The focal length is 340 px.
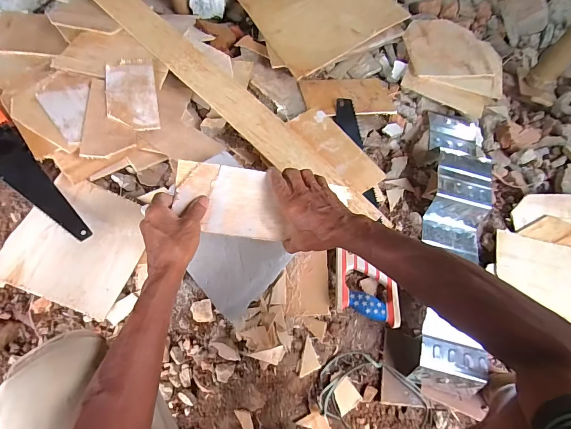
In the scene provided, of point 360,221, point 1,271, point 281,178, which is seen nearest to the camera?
point 360,221

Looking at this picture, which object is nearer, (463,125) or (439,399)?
(439,399)

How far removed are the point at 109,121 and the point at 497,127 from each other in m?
0.908

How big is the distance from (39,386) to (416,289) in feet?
1.295

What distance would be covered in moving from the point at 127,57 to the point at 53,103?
19.6cm

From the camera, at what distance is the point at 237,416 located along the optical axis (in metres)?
0.611

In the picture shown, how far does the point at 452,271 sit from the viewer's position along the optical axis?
1.151 ft

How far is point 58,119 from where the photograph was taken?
68.0 cm

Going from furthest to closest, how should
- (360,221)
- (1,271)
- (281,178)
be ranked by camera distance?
(1,271)
(281,178)
(360,221)

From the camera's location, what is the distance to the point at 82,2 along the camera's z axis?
0.893 metres

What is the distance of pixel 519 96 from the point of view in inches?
39.69

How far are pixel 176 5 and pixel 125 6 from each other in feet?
0.764

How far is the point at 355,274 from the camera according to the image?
2.243 ft

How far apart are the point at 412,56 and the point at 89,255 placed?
902mm

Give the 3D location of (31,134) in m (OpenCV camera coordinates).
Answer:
(-0.490, -0.154, 0.661)

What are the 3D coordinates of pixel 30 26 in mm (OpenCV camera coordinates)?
(-670, -494, 901)

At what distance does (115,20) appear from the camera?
86.6cm

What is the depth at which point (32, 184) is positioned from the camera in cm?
67.4

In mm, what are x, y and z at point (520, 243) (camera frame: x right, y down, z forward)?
(481, 59, 703)

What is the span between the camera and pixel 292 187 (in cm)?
49.2

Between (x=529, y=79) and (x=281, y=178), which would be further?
(x=529, y=79)

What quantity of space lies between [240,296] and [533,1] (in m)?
1.253

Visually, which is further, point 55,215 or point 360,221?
point 55,215
